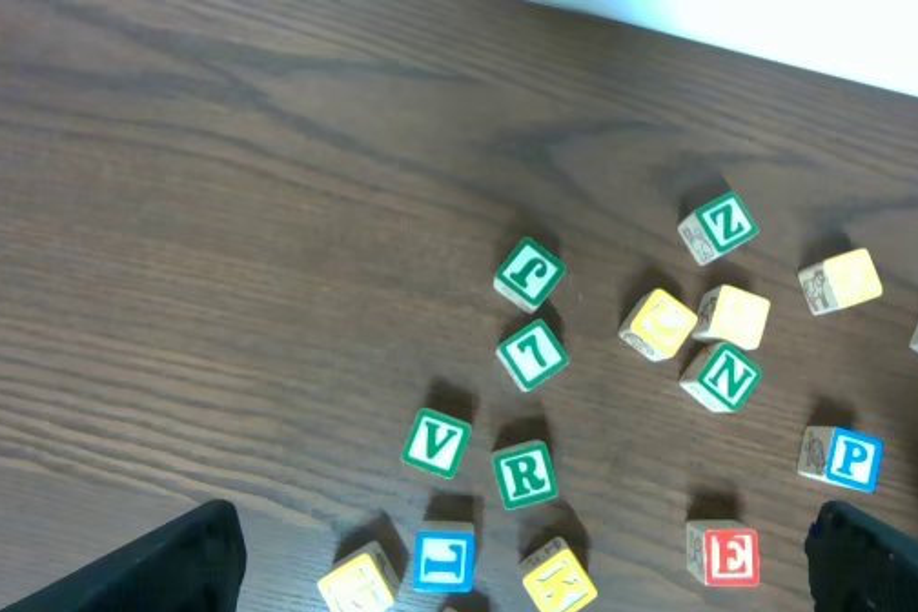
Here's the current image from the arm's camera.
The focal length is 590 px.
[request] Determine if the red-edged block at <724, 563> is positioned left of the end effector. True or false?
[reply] false
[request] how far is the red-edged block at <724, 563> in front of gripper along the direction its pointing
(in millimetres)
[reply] around 161 mm
